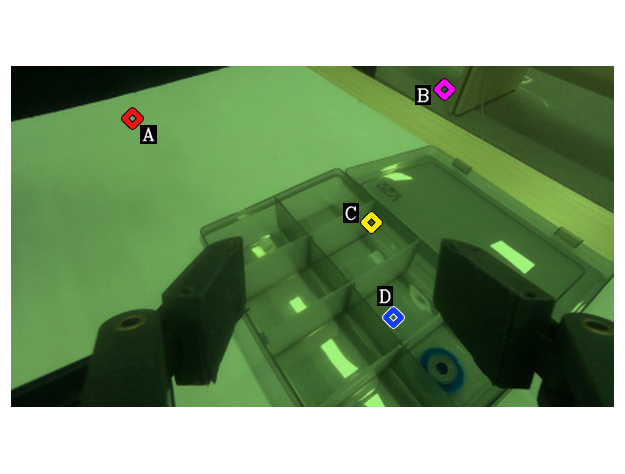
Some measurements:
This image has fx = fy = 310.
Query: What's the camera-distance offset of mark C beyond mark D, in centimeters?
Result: 3.7
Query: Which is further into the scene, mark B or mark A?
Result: mark B
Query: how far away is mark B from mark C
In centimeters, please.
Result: 186.3
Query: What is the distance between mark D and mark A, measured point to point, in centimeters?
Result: 39.3
